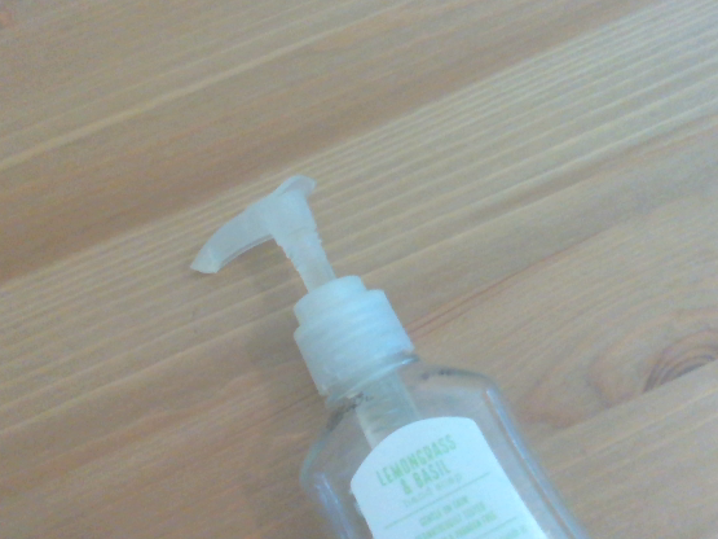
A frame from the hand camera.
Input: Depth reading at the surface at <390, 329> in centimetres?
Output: 19.3
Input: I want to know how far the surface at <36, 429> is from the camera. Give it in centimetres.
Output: 21.4
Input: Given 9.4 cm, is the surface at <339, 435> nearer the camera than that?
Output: no
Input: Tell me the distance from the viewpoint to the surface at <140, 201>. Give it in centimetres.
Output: 23.1
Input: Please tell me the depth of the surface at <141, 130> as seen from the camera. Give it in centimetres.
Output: 23.7
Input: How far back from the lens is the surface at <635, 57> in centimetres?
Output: 24.2
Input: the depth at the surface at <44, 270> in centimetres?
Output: 22.6
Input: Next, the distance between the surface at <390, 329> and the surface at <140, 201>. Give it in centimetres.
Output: 8.8
